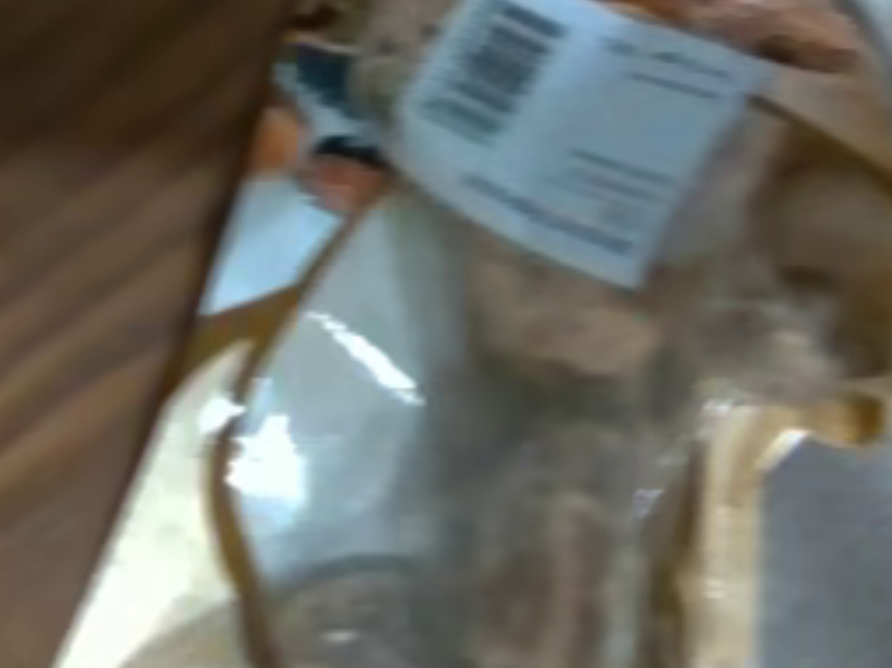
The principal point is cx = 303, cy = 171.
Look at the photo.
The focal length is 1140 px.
Give three numbers, x, y, z, in mm: the position of the white barcode label relative to the camera, with axes x right, y down, z forward.
=> 41, -7, 178
Determine the vector, in mm, from the camera's origin to the snack pack, with components along x right, y down, z forward.
=> 41, 15, 169
What is the 3D position of the crinkled cream-and-brown plastic snack pouch relative to the camera, given as x, y, z in mm with axes x right, y down, z forward?
=> 42, 32, 173
